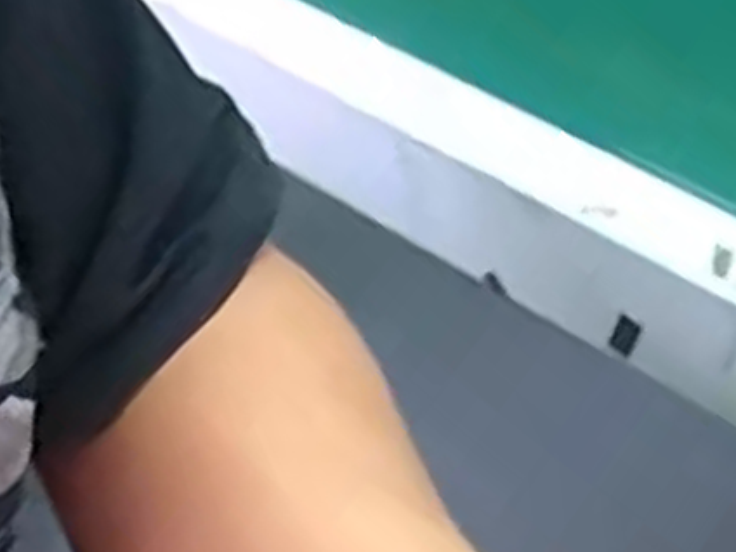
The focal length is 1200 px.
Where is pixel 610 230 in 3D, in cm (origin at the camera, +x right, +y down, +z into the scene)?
(8.7, -1.7, 42.6)

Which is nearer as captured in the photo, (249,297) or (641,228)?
(249,297)

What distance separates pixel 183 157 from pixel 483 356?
22.8 cm

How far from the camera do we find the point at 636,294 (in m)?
0.43

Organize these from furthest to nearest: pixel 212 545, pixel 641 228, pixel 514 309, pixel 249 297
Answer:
1. pixel 514 309
2. pixel 641 228
3. pixel 249 297
4. pixel 212 545

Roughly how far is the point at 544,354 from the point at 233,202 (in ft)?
0.67

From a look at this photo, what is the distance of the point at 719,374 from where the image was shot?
0.42 metres

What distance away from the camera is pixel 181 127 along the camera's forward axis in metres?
0.31

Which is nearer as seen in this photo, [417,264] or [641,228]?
[641,228]

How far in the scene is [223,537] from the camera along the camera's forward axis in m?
0.27

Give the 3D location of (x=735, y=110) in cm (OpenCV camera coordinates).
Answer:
(39.7, -18.0, 126.2)

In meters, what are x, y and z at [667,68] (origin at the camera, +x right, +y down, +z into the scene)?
(0.325, -0.227, 1.276)

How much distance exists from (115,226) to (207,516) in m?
0.07

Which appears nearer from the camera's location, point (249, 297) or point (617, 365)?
point (249, 297)

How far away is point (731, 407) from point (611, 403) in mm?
56

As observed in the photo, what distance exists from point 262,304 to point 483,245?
0.615 feet

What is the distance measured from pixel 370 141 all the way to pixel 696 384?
163 mm

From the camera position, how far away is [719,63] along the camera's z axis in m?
1.21

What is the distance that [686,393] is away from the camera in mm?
441

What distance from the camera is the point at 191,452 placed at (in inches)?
11.14

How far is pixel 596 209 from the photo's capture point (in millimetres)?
430

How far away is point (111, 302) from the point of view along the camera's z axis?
295mm

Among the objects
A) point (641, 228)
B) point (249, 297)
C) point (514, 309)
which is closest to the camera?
point (249, 297)
